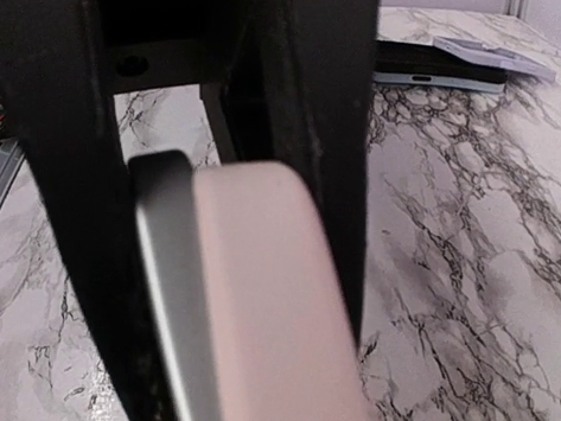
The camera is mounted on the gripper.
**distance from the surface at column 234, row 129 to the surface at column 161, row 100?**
31.8 centimetres.

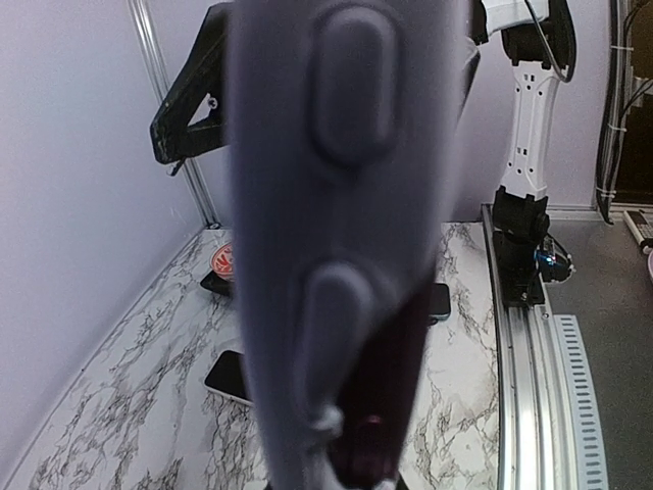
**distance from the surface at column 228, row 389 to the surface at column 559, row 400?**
44.0 centimetres.

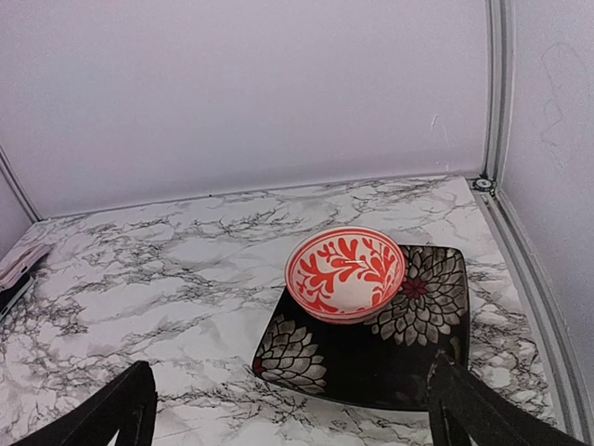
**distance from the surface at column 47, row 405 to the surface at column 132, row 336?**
16.1 centimetres.

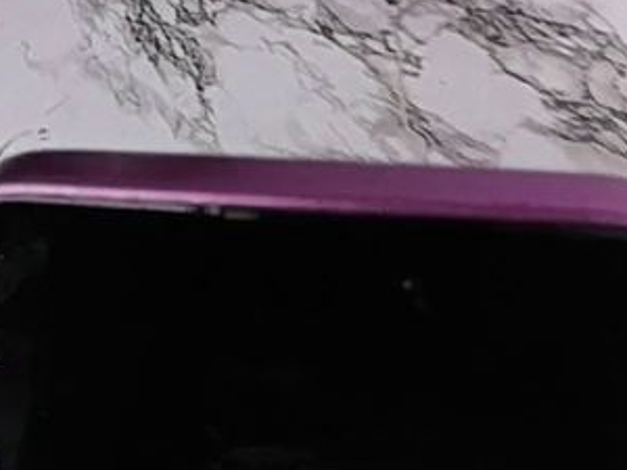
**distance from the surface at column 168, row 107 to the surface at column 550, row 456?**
26.5 centimetres.

